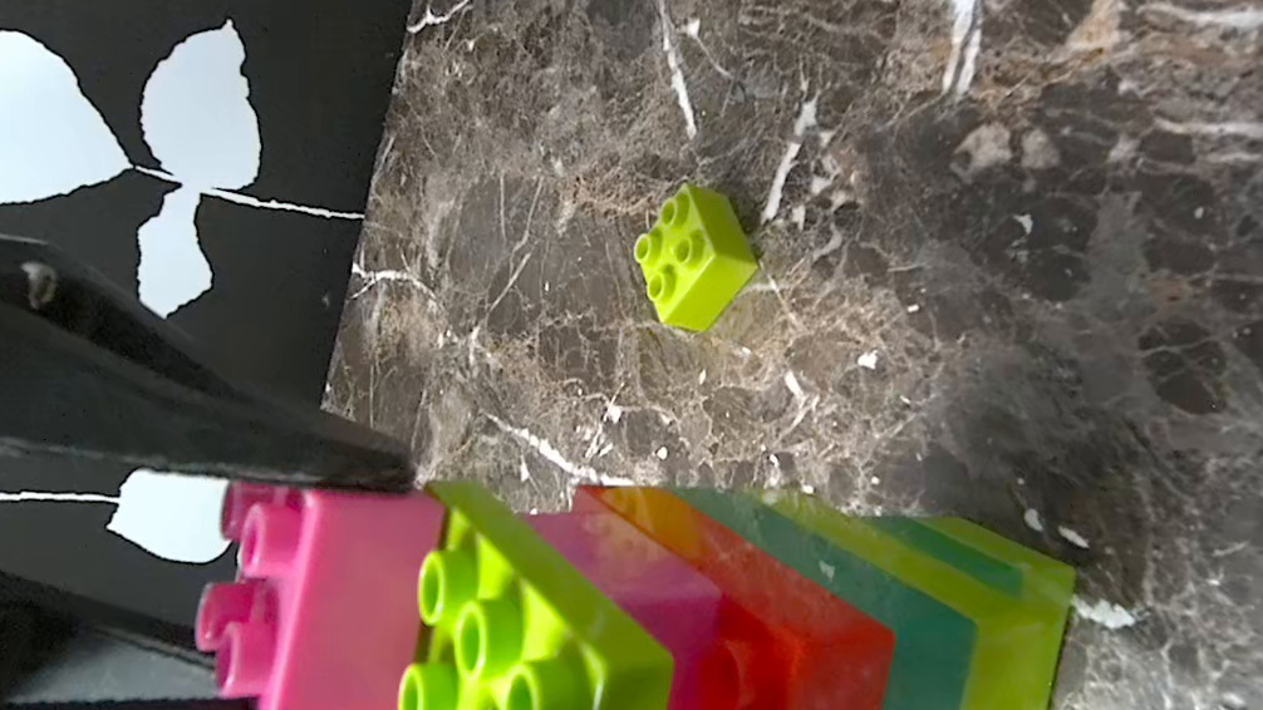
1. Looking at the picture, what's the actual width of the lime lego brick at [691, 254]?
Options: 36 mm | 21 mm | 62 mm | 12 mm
36 mm
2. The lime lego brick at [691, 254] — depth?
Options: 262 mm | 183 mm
262 mm
